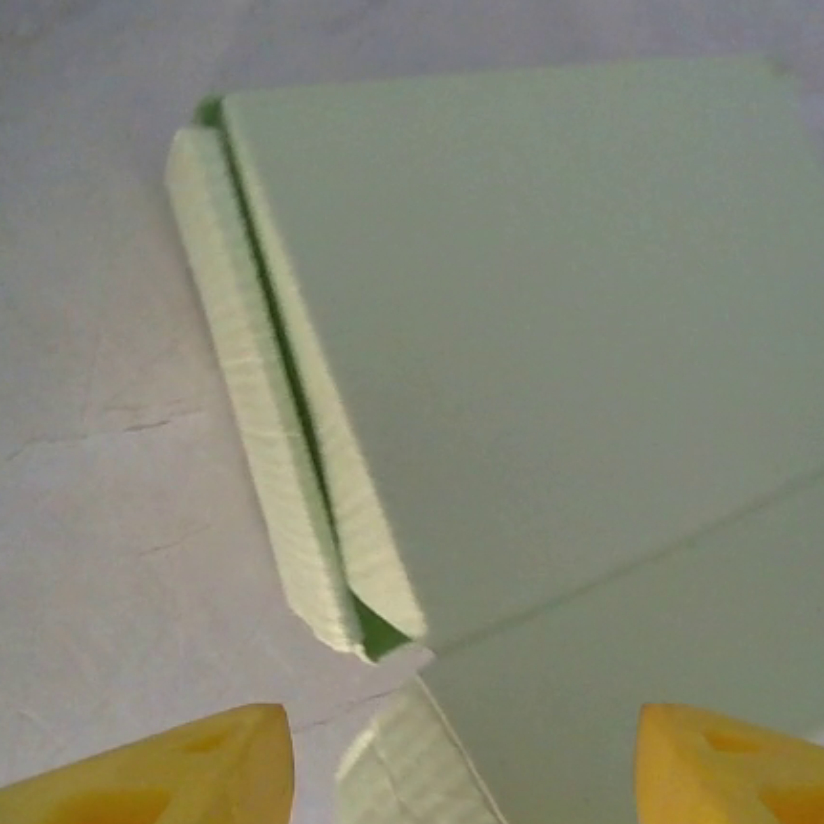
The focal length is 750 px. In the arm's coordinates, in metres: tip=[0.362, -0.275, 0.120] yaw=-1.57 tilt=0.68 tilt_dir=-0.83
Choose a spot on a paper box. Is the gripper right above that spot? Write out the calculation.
Paper box: at (566, 324)
Where the gripper would land: (248, 605)
Error right in the picture: about 0.044 m
Error up in the picture: about 0.061 m
Picture right, in the arm's axes = (cos(yaw), sin(yaw)) = (cos(-1.57), sin(-1.57)) = (0.001, -1.000)
Picture up, in the arm's axes = (-sin(yaw), cos(yaw)) = (1.000, 0.001)
Move = error right * picture right + error up * picture up = 0.044 * (0.001, -1.000) + 0.061 * (1.000, 0.001) = (0.061, -0.044) m
Goal = tip + move = (0.362, -0.275) + (0.061, -0.044) = (0.423, -0.319) m
Distance to move = sqrt(0.061^2 + (-0.044)^2) = 0.075 m
Lined up (within 0.02 m)? 0.075 >= 0.02, so no
